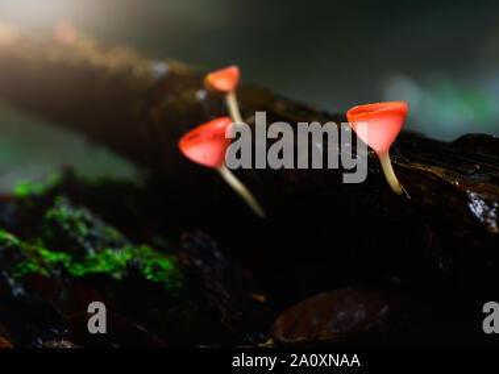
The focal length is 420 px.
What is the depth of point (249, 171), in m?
0.199
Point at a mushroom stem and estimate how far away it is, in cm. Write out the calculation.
Location: (241, 190)
Edges: (219, 166), (265, 216)
Apparent size = √((265 - 219)² + (216 - 166)²) = 68 px
Actual size ≈ 3.0 cm
Depth = focal length × actual size / apparent size = 420 × 3.0 / 68 = 18.5 cm
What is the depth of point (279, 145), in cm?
18.5
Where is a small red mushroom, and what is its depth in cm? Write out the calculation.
Location: (215, 154)
Edges: (196, 128), (261, 216)
Apparent size = √((261 - 196)² + (216 - 128)²) = 109 px
Actual size ≈ 4.2 cm
Depth = focal length × actual size / apparent size = 420 × 4.2 / 109 = 16.2 cm
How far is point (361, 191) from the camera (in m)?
0.162
